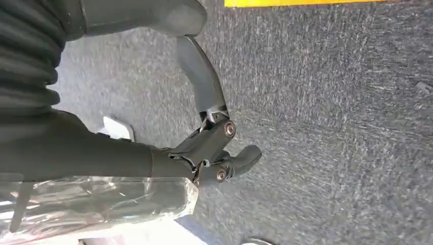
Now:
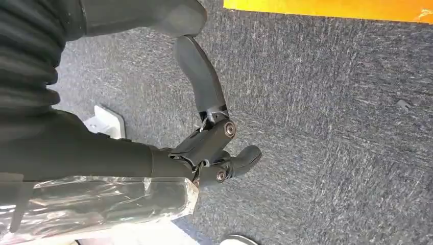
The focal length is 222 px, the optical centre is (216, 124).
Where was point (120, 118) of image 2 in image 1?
[129, 128]
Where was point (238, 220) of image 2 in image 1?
[254, 223]
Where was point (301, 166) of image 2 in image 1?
[317, 162]
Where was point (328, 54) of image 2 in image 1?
[336, 42]
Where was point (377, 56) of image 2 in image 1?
[390, 38]
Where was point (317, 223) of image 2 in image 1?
[339, 221]
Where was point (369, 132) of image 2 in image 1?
[388, 120]
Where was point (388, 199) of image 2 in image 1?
[415, 190]
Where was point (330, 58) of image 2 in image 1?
[338, 46]
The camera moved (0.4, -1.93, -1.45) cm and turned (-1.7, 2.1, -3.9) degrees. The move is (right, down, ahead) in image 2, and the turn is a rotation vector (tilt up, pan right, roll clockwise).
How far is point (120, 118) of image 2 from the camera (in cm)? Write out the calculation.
Same point in image 1: (129, 128)
Lens distortion: small
Without the rotation = (129, 128) rotated by (1.7, -2.1, 3.9) degrees = (120, 115)
Shift in y = 115 - 118 = -3 px, too small to triangulate
Depth ≈ 128.4 cm
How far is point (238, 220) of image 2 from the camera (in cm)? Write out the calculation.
Same point in image 1: (254, 223)
Lens distortion: small
Without the rotation = (254, 223) rotated by (1.7, -2.1, 3.9) degrees = (239, 217)
Shift in y = 217 - 220 = -3 px, too small to triangulate
Depth ≈ 93.6 cm
